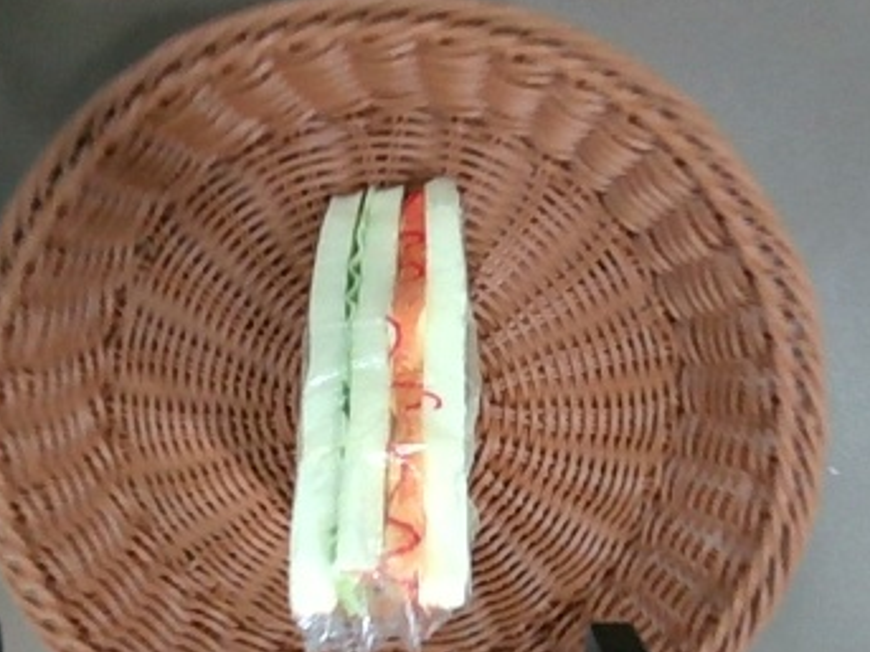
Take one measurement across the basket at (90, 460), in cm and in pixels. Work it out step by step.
Real size ≈ 28.9 cm
Edge pixels: (40, 633), (741, 166)
Apparent size = √((741 − 40)² + (633 − 166)²) = 842 px
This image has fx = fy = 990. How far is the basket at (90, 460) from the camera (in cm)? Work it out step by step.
Distance from the camera = focal length × real size ÷ apparent size = 990 × 28.9 ÷ 842 = 34.0 cm
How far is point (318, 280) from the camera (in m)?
0.324
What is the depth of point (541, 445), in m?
0.364
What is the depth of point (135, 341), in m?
0.372
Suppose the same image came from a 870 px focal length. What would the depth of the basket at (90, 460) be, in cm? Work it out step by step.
Distance from the camera = focal length × real size ÷ apparent size = 870 × 28.9 ÷ 842 = 29.9 cm
